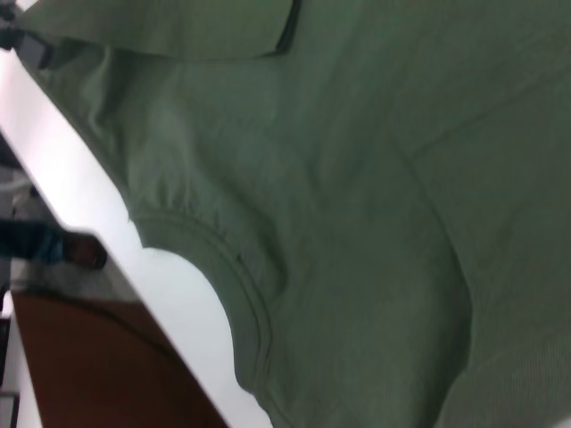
| more distant of the point at 31,97 / the point at 88,168 | the point at 31,97 |
| nearer item, the point at 73,161 vs the point at 184,275 | the point at 184,275 |
| distance camera to the point at 60,185 | 46.9 cm |
| closest between the point at 24,155 and the point at 144,272 | the point at 144,272 |
| dist the point at 88,168 to the point at 60,185 | 4.2 cm |
| Euclidean the point at 24,155–the point at 184,275 | 26.6 cm |
